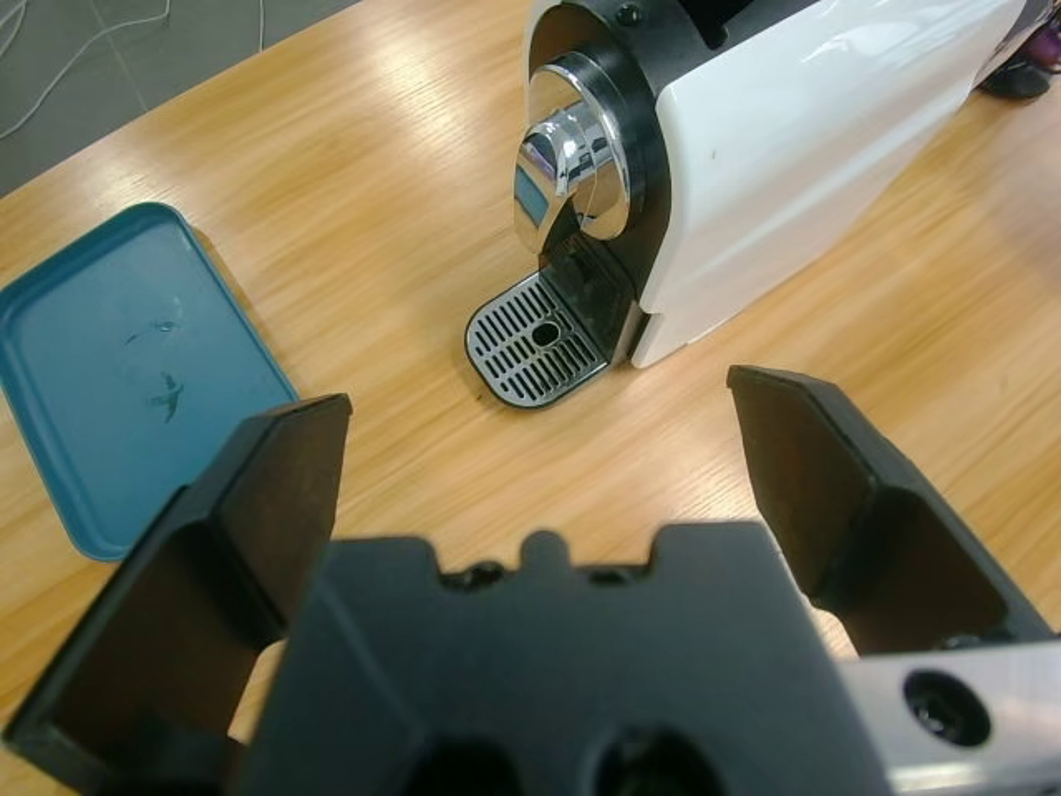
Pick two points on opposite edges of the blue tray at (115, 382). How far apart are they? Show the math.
True size ≈ 17.0 cm
Opposite edges: (26, 445), (240, 308)
Size in pixels = √((240 − 26)² + (445 − 308)²) = 254 px
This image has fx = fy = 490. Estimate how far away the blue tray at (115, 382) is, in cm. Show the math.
Depth = focal length × true size / size in pixels = 490 × 17.0 / 254 = 32.8 cm
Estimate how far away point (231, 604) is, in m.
0.078
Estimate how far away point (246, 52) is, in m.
1.293
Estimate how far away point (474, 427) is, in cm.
34.2
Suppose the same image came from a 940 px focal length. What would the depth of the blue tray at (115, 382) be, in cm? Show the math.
Depth = focal length × true size / size in pixels = 940 × 17.0 / 254 = 62.9 cm
